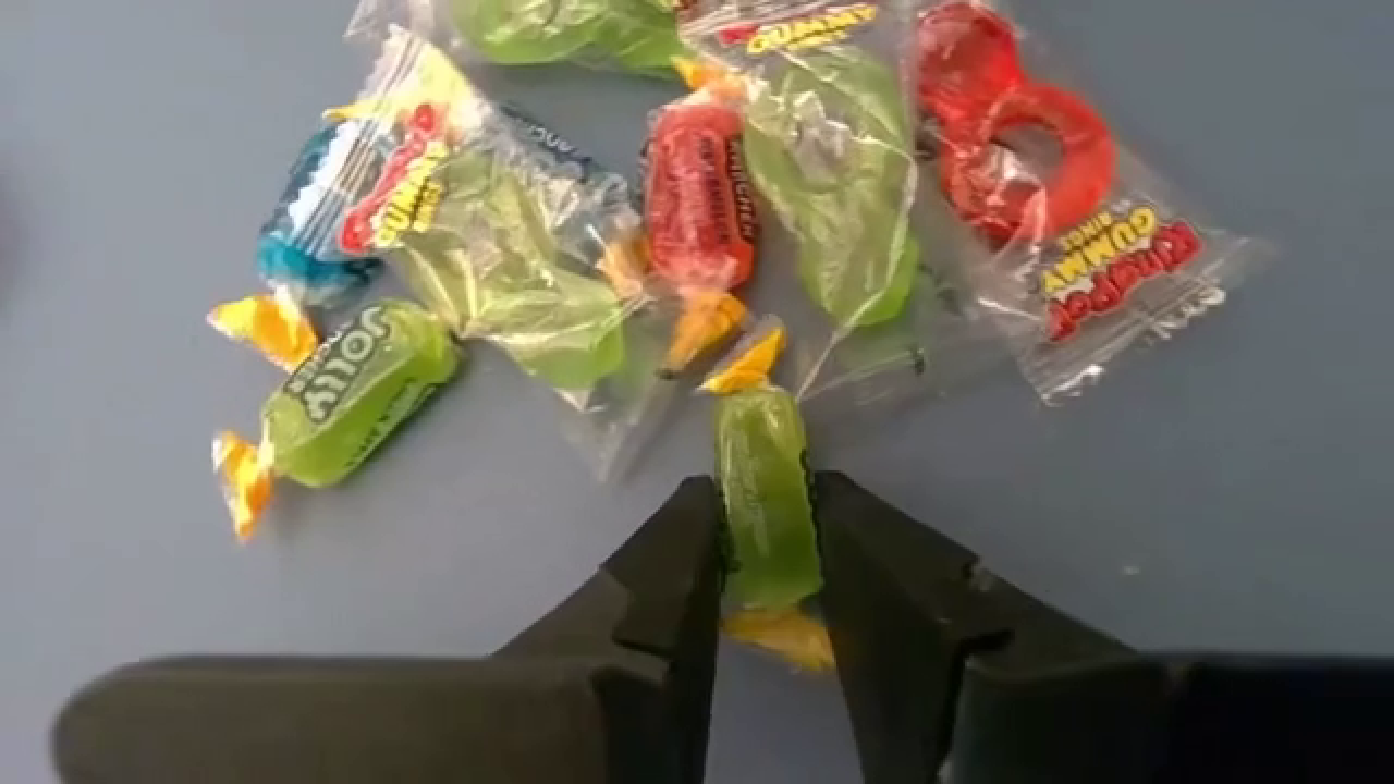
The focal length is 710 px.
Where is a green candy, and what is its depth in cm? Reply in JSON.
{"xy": [384, 362], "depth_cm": 11.2}
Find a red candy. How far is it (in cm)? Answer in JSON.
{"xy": [700, 199], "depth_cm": 10.9}
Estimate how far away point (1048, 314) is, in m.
0.105
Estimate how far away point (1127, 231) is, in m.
0.107
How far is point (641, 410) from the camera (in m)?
0.111
